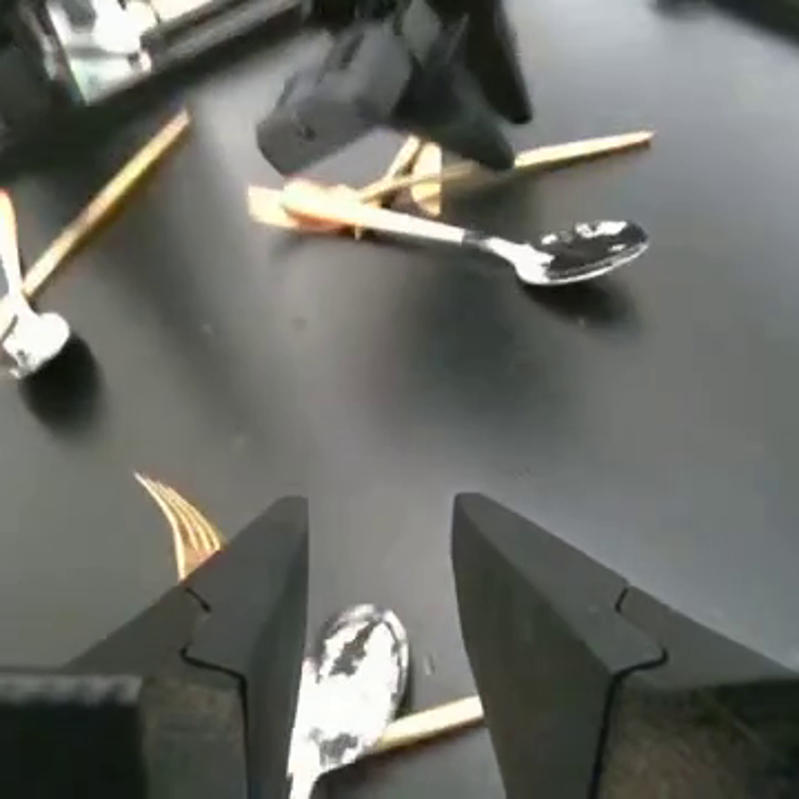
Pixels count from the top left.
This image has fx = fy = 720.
Query: Is the spoon bowl near (349, 669) positioned less than 20 centimetres from the arm's fingertips? Reply YES or NO.
Result: YES
